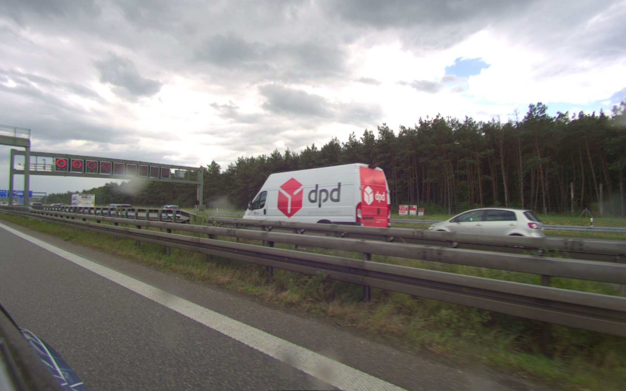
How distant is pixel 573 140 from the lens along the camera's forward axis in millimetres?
40783

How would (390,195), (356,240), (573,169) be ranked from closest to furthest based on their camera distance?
(356,240) → (390,195) → (573,169)

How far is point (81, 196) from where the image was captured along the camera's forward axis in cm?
4784

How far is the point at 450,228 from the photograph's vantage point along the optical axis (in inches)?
235

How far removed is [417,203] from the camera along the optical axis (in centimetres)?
865

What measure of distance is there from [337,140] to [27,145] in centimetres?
4776

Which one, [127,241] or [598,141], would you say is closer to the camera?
[127,241]

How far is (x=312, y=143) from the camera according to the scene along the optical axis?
218 ft

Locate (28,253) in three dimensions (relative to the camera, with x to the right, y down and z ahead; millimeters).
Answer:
(-7815, 1622, 9084)

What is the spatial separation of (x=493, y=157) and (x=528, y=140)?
569cm

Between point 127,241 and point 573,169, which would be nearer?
point 127,241

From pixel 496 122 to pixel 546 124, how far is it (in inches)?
431

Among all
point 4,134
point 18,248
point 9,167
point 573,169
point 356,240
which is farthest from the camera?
point 573,169

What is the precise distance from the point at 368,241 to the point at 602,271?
16.2 ft

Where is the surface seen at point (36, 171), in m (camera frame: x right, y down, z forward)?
(-36.96, -3.03, 44.16)

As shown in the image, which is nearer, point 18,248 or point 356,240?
point 356,240

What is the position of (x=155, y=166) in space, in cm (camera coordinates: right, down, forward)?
(-2617, -459, 5585)

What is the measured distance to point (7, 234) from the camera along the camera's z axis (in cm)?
1485

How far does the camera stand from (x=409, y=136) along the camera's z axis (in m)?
46.1

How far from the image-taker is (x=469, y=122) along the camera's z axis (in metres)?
46.2

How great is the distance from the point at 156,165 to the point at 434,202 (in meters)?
56.3

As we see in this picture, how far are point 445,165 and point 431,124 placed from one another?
6369mm

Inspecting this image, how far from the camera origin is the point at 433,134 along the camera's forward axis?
159ft
